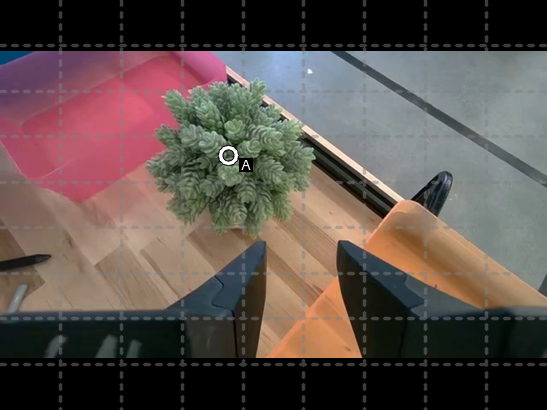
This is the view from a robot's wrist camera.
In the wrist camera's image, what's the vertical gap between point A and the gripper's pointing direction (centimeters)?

up 1.5 cm

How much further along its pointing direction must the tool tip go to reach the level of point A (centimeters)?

12.8 cm

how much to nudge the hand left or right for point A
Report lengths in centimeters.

left 5.2 cm

